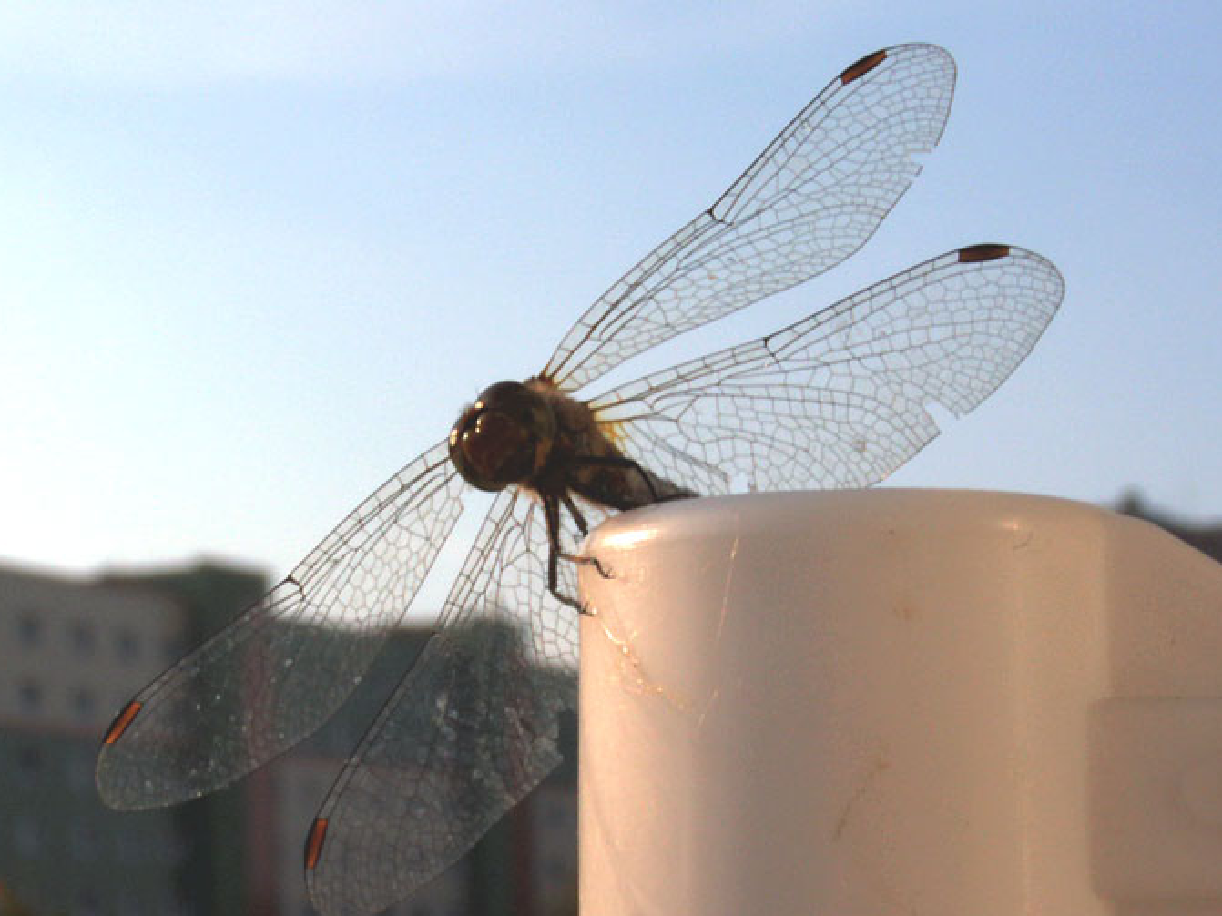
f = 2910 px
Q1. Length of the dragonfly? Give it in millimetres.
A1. around 62 mm

